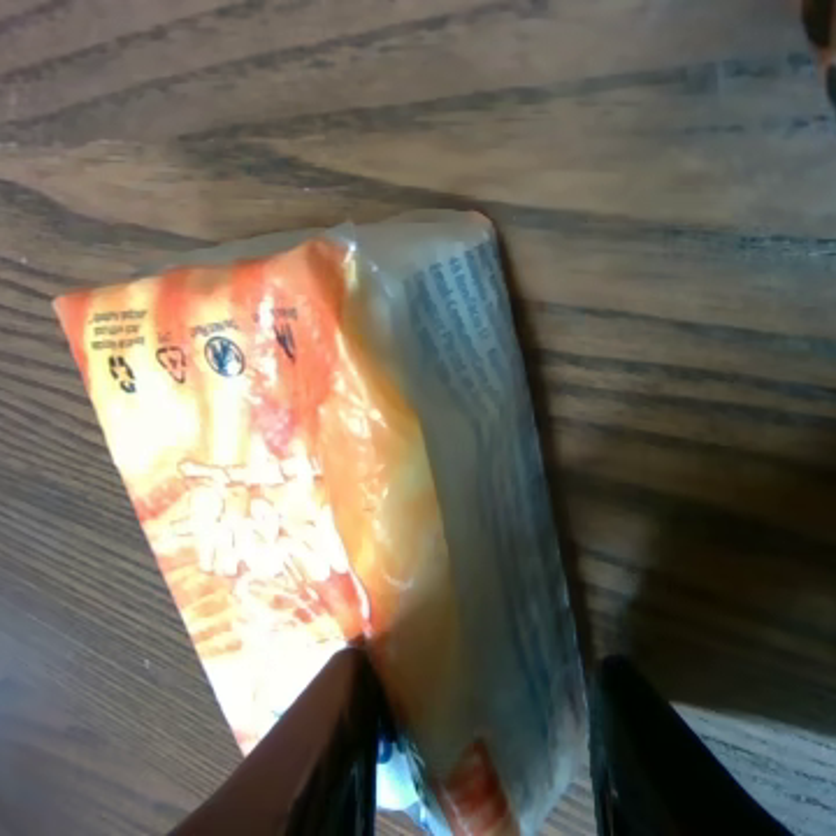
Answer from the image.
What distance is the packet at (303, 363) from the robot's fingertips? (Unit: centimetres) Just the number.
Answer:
4.9
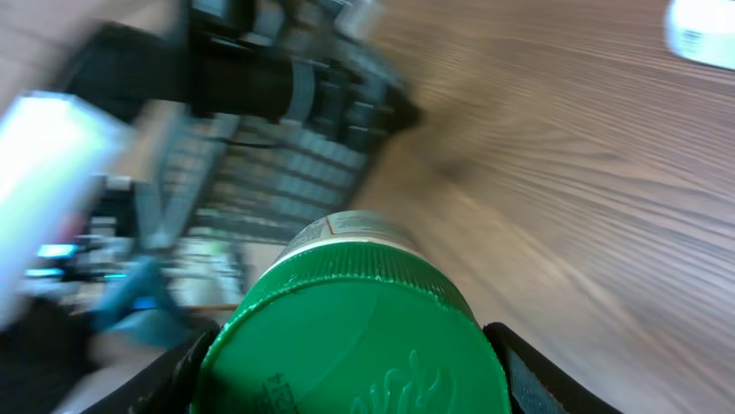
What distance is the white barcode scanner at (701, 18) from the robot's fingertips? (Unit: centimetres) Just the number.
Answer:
40.0
